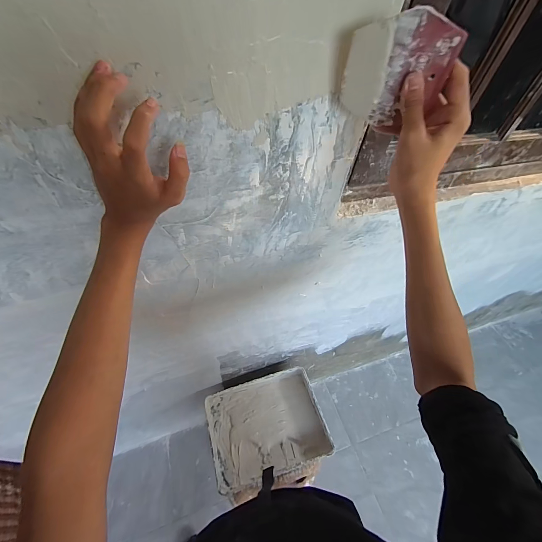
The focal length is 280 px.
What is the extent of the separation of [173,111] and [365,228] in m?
0.386

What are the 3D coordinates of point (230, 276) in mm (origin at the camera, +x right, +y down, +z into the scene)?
(-74, 10, 520)

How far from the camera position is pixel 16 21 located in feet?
0.665

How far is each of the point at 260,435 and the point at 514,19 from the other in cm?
104.4

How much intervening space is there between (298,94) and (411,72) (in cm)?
11.2

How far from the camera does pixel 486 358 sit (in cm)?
159.0

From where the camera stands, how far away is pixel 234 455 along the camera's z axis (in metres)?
0.848

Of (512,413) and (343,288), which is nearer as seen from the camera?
(343,288)

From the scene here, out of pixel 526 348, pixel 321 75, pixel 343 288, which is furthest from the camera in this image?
pixel 526 348

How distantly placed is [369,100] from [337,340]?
846mm

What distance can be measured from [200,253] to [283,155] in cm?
19.6

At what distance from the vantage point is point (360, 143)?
424 mm

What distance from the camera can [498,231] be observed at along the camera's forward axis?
74.6cm

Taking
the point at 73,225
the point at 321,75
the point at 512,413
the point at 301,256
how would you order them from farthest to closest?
1. the point at 512,413
2. the point at 301,256
3. the point at 73,225
4. the point at 321,75

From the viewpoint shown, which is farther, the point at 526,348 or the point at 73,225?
the point at 526,348

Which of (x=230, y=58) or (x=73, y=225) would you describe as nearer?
(x=230, y=58)

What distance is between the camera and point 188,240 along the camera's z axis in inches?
16.52

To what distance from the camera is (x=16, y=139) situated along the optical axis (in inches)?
10.05

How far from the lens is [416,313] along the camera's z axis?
35.1cm

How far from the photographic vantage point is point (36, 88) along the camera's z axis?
0.768 feet

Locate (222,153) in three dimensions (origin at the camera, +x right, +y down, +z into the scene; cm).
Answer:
(-5.7, -13.9, 33.1)

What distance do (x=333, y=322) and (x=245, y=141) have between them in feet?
2.176

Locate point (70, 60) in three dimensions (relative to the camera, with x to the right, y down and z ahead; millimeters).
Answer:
(-162, -170, 227)
